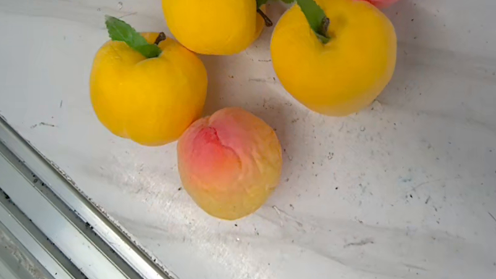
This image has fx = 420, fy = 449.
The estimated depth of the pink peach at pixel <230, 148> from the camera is 25.0 centimeters.
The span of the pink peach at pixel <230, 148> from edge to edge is 6.3 centimeters.
